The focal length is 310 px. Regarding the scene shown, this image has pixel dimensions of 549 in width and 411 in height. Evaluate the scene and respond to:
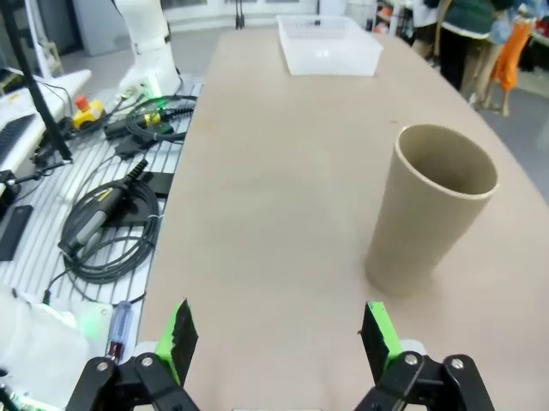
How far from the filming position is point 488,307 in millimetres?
280

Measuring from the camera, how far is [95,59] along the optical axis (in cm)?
321.0

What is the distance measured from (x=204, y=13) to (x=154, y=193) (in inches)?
149.53

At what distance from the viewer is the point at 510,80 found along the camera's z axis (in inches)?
76.32

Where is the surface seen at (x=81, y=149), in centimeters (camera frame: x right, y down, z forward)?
(-51.8, -18.1, 71.3)

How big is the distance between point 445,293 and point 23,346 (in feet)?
1.598

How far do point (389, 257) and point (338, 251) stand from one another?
0.276 ft

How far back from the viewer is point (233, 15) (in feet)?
11.032

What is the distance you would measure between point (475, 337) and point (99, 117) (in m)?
0.937

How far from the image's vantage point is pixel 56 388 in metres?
0.302

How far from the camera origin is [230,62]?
68.7 centimetres

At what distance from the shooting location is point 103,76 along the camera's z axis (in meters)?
2.759

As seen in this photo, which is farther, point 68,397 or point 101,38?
point 101,38

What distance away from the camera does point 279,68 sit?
0.651 m

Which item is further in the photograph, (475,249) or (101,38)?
(101,38)

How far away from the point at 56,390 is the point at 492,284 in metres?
0.575

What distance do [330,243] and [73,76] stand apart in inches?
46.30

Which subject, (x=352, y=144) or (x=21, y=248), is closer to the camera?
(x=352, y=144)

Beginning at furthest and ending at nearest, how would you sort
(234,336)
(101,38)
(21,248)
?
(101,38), (21,248), (234,336)

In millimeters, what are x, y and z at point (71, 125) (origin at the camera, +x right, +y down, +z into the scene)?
(-572, -257, 720)

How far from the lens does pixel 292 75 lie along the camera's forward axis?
62.7 centimetres

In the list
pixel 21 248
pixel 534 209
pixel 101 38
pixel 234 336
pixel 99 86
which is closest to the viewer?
pixel 234 336

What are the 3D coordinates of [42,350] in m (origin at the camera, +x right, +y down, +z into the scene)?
(-0.297, 0.171, 0.291)
